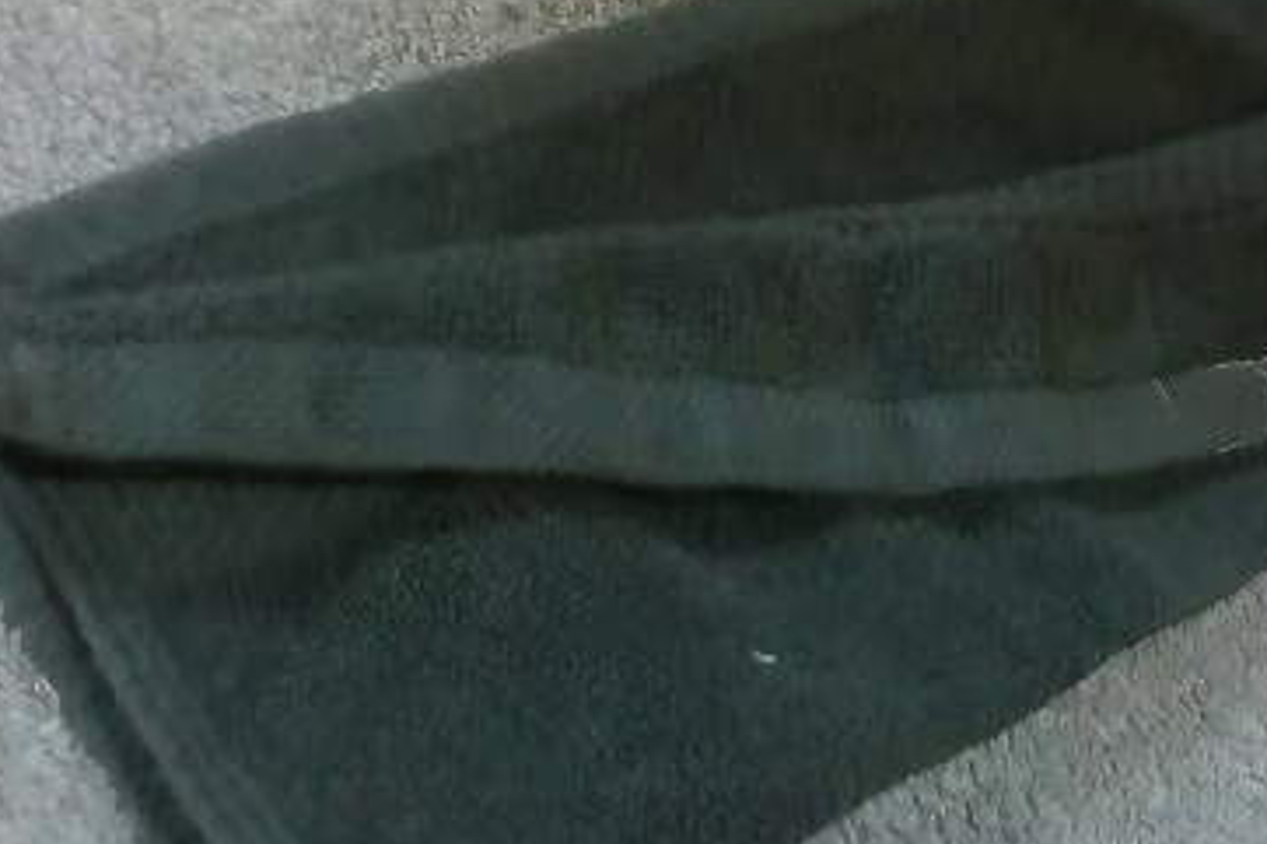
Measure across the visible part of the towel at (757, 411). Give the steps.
Real size ≈ 12.6 cm
Endpoints: (597, 32), (910, 771)
Size in pixels = √((910 - 597)² + (771 - 32)²) = 803 px
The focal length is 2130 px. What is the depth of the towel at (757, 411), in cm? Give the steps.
Depth = focal length · real size / size in pixels = 2130 · 12.6 / 803 = 33.4 cm
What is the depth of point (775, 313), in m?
0.335
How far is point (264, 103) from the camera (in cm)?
30.5
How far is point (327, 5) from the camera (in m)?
0.315
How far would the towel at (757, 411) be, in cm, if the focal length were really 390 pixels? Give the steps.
Depth = focal length · real size / size in pixels = 390 · 12.6 / 803 = 6.1 cm
